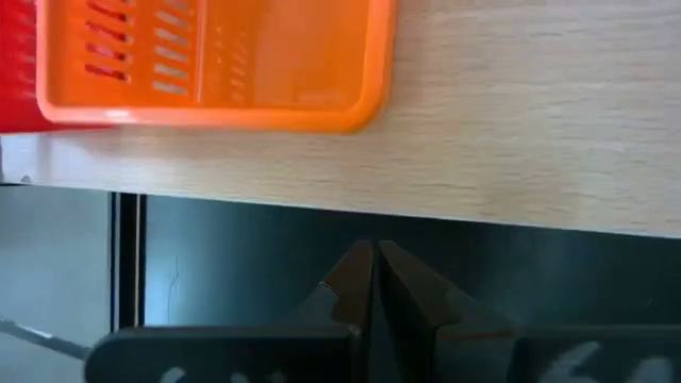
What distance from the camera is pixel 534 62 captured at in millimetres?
114

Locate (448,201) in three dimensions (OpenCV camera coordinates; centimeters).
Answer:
(3.8, 0.3, 12.5)

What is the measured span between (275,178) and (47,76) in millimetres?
86

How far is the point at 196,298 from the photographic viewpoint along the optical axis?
0.331 m

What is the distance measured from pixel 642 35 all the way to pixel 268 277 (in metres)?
0.276

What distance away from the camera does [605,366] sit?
36 mm

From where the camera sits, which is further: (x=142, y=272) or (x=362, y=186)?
(x=142, y=272)

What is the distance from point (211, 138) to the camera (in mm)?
160

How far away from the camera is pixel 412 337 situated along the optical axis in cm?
7.0

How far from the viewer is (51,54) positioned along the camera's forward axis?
0.117 m

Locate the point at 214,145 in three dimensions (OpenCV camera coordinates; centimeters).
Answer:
(-6.0, -2.3, 16.0)

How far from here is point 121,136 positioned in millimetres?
179

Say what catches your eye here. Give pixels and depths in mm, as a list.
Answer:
- orange basket [214,64]: 156 mm

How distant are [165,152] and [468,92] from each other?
0.142 metres

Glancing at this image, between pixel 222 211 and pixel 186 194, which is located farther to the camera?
pixel 222 211

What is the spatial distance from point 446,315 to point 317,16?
127 mm

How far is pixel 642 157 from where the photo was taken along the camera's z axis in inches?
4.17

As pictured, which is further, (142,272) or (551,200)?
(142,272)
